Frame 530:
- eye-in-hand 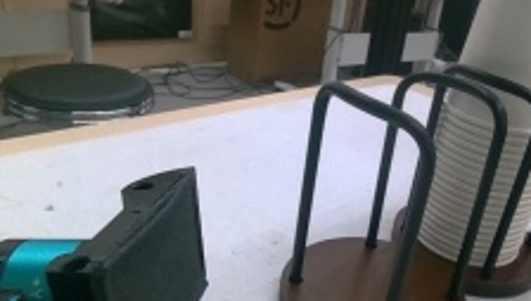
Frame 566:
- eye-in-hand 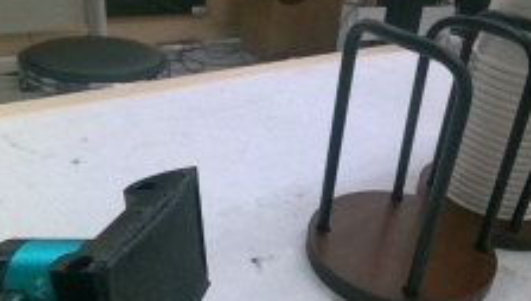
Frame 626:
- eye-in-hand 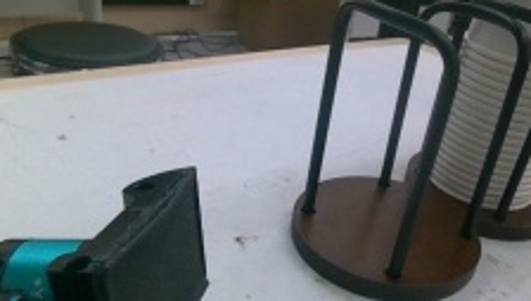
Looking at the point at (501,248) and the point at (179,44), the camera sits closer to the point at (501,248).
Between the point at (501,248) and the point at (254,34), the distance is 2.8 m.
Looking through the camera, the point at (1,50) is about 2.3 m away.
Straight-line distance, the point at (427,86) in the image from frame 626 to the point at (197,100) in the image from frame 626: 0.3 m.
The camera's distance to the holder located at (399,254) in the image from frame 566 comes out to 0.3 m.
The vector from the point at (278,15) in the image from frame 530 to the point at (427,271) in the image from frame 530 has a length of 2.6 m.
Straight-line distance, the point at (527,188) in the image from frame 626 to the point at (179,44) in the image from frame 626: 2.7 m.
